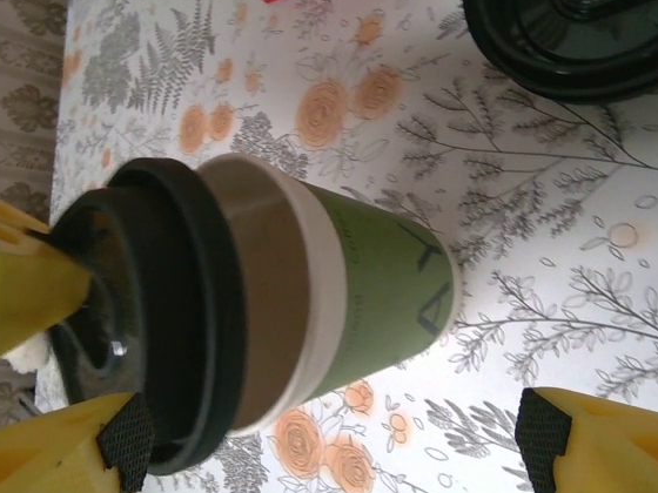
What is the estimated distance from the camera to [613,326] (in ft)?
0.543

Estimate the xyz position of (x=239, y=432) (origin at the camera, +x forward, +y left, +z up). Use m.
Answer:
(0.131, 0.026, -0.053)

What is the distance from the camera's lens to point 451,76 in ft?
0.706

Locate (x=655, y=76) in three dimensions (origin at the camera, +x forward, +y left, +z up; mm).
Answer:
(137, -99, 52)

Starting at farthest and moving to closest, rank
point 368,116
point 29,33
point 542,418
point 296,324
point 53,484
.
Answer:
point 29,33 → point 368,116 → point 296,324 → point 542,418 → point 53,484

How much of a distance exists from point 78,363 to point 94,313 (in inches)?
0.60

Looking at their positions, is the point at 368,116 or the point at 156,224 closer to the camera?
the point at 156,224

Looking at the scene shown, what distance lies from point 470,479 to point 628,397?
7.5 centimetres

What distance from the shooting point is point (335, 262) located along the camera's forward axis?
12.4cm

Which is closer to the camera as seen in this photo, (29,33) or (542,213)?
(542,213)

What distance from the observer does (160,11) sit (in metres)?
0.427

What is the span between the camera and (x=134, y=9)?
1.542ft

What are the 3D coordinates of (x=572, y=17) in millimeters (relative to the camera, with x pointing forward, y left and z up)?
(161, -88, 82)

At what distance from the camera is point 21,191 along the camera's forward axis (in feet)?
2.138

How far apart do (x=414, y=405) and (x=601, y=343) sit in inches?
3.50

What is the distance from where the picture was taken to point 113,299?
0.126 metres

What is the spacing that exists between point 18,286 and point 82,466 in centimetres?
6.9

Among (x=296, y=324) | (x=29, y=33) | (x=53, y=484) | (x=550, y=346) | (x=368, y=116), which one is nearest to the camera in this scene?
(x=53, y=484)

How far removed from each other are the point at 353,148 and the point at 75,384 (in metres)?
0.177

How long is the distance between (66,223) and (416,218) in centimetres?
15.1

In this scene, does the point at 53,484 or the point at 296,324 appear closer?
the point at 53,484

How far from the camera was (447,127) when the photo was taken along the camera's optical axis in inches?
8.50

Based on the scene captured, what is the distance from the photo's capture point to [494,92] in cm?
20.1
